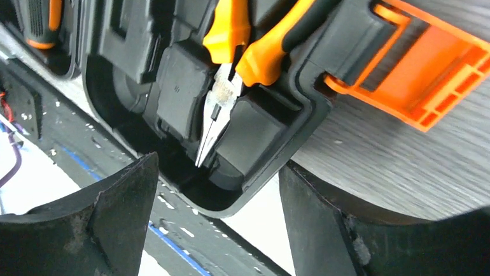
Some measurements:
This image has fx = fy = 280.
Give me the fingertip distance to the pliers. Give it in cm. 5.2 cm
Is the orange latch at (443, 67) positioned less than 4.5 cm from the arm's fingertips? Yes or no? no
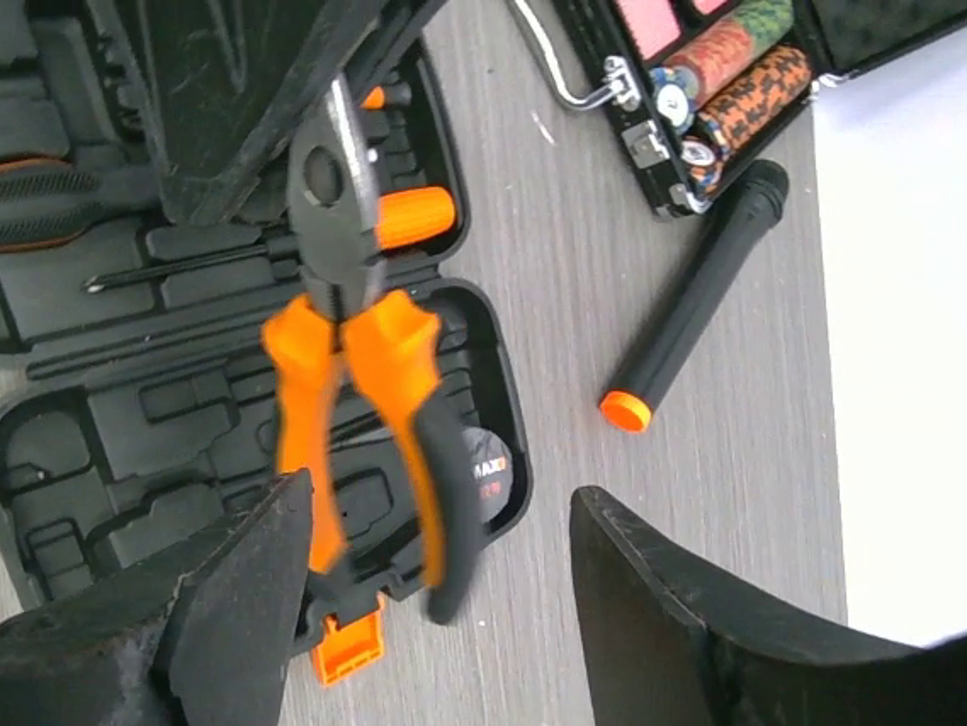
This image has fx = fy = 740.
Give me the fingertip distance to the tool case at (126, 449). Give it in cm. 20.1 cm
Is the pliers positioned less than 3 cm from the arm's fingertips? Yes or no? no
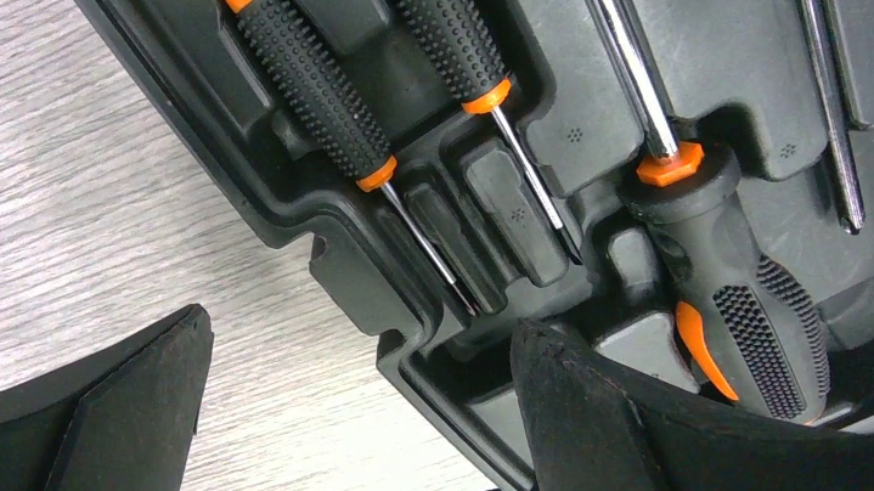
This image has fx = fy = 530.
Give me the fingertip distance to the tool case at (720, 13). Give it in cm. 11.0 cm
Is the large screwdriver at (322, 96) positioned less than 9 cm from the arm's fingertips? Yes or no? yes
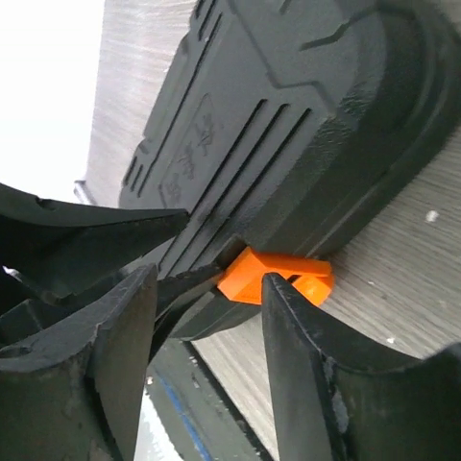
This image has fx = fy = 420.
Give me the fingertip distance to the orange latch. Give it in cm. 5.7 cm
